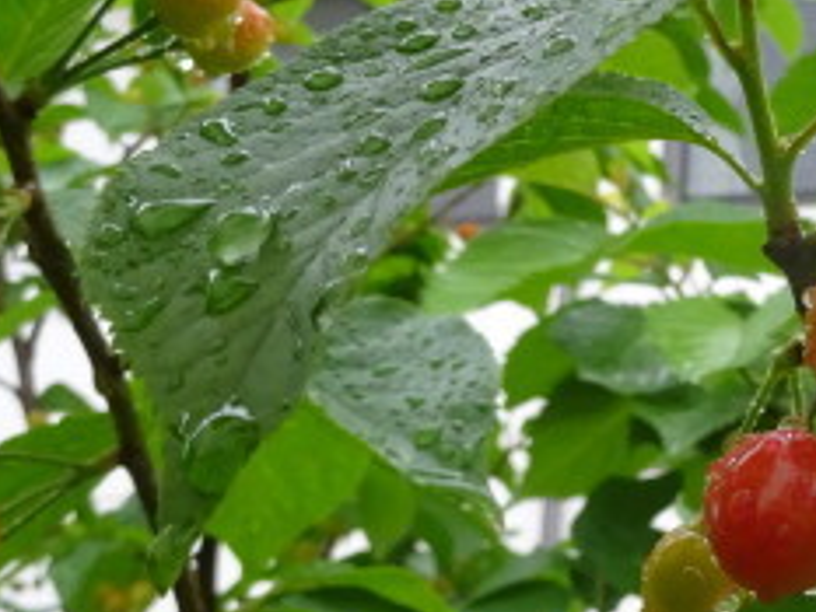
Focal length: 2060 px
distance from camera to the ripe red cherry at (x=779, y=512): 206 millimeters
